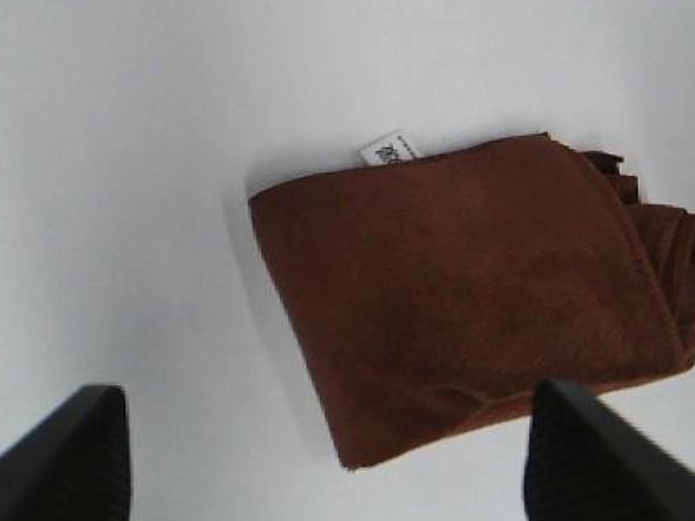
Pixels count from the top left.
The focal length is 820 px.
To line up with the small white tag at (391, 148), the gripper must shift right.
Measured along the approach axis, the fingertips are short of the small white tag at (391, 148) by 25.1 cm.
